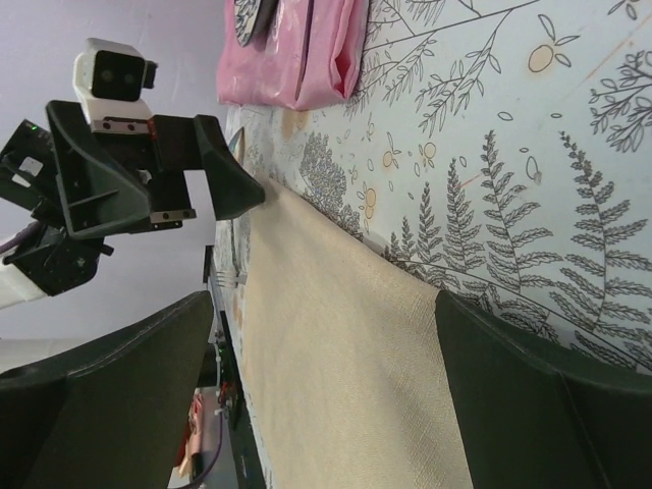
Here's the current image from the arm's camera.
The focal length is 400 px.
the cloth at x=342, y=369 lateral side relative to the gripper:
right
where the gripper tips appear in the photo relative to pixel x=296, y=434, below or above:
above
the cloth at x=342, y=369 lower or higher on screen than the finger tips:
lower
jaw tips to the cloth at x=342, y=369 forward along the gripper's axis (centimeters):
1.6
